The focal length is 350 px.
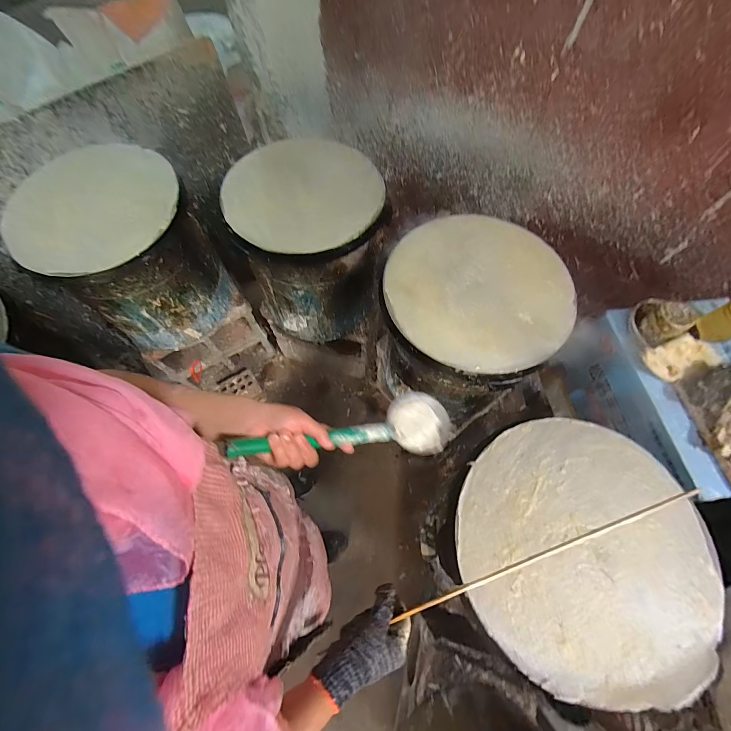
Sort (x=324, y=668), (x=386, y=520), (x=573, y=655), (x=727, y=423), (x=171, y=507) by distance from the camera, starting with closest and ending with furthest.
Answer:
(x=171, y=507) → (x=324, y=668) → (x=573, y=655) → (x=727, y=423) → (x=386, y=520)

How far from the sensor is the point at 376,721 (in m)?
1.148

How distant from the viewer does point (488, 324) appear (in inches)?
26.89

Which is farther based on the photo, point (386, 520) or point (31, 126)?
point (386, 520)

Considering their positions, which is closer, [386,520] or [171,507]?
[171,507]

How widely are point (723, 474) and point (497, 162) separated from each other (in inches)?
35.05

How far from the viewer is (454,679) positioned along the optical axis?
31.14 inches

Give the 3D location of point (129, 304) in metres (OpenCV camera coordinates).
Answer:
(-0.609, -0.158, 0.908)

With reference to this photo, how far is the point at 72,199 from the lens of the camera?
0.775 m

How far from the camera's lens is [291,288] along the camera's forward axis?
89.5 centimetres

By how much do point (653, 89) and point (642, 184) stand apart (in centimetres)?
21.8

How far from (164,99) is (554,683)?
5.316 ft

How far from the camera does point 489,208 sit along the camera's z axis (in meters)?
1.119

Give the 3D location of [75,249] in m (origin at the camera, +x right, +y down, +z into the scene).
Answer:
(-0.670, -0.268, 0.814)

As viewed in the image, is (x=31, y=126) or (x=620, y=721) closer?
(x=31, y=126)

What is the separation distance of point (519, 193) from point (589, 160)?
195 millimetres

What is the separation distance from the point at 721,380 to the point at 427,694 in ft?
2.888

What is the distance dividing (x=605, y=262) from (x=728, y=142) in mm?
396

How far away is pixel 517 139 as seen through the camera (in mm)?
924

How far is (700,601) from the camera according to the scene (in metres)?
0.505

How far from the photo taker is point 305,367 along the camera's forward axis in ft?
5.056

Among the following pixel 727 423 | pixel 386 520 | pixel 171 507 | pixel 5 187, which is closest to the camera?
pixel 171 507

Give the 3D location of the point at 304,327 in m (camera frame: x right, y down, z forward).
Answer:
(-0.176, -0.111, 1.024)
